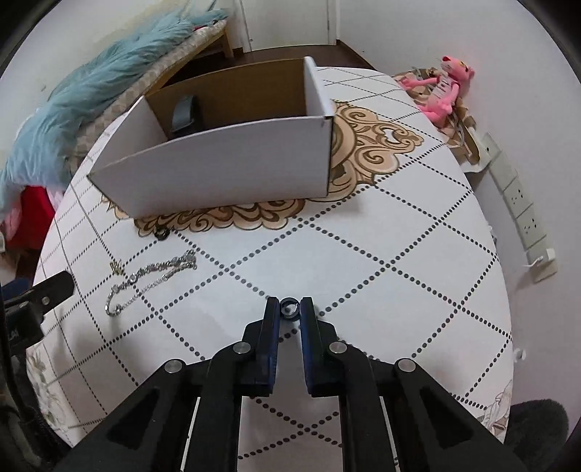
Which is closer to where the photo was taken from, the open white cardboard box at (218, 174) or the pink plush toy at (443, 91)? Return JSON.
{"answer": "open white cardboard box"}
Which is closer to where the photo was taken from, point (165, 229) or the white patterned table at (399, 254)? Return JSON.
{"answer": "white patterned table at (399, 254)"}
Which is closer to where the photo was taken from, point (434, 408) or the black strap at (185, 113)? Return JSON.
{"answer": "point (434, 408)"}
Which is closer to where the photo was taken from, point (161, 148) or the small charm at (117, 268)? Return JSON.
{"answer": "point (161, 148)"}
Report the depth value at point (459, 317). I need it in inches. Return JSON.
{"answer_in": 4.6}
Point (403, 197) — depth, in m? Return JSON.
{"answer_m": 0.160}
